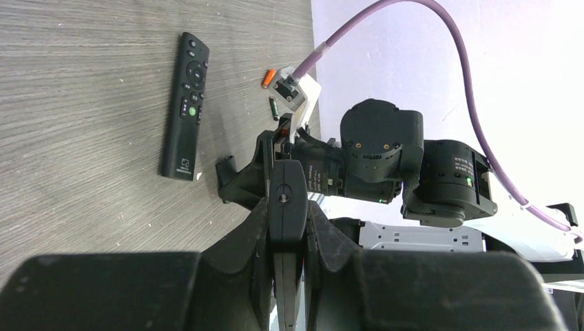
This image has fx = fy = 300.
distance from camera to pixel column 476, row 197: 0.28m
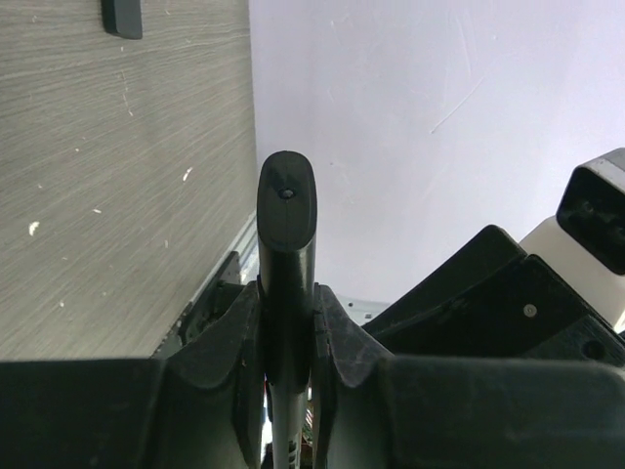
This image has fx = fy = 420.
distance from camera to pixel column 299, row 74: 0.71m
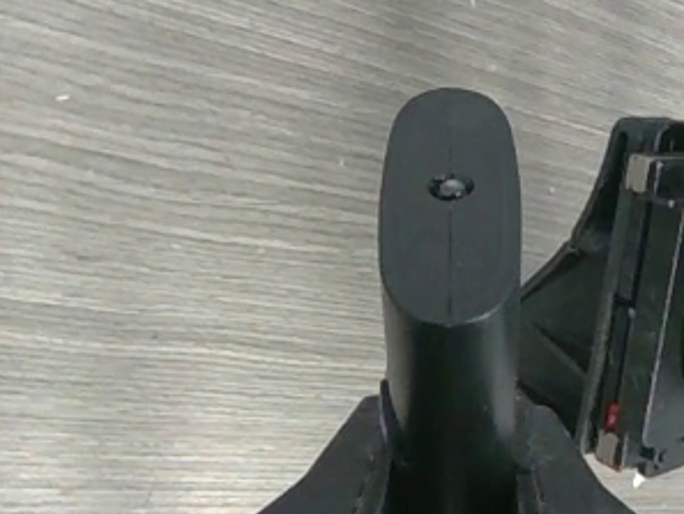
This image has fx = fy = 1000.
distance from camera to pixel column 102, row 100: 0.30m
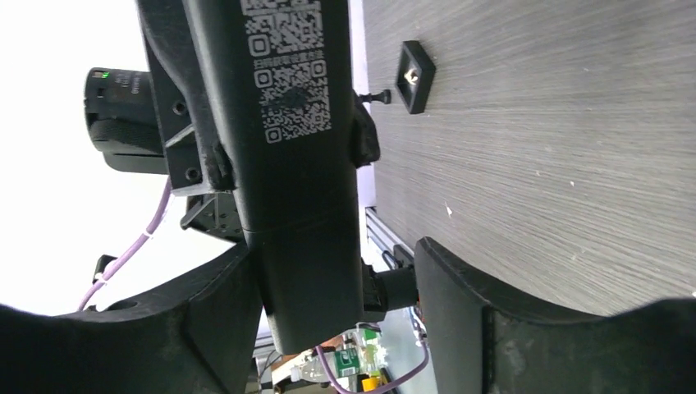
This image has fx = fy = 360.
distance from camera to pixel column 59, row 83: 0.65m
